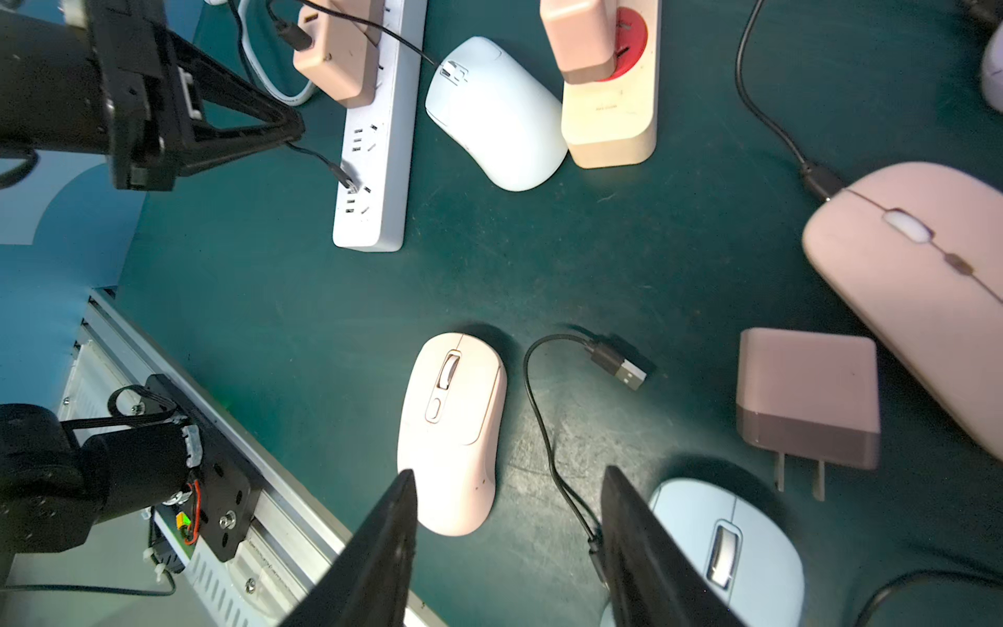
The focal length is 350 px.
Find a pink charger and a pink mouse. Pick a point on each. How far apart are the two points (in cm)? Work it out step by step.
Pink charger: pixel (336, 65), depth ≈ 22.7 cm
Pink mouse: pixel (450, 428), depth ≈ 19.0 cm
Gap in the image plane ≈ 22.1 cm
Depth gap = 22.7 − 19.0 = 3.7 cm
Total distance = √(gap in the image plane² + depth gap²) = √(22.1² + 3.7²) = 22.4 cm
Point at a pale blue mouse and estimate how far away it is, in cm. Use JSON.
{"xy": [721, 548], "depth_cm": 14.0}
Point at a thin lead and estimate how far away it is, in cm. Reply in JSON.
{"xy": [417, 50], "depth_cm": 26.6}
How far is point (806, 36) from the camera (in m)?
0.176
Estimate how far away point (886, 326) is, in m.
0.136
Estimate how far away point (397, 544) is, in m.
0.081
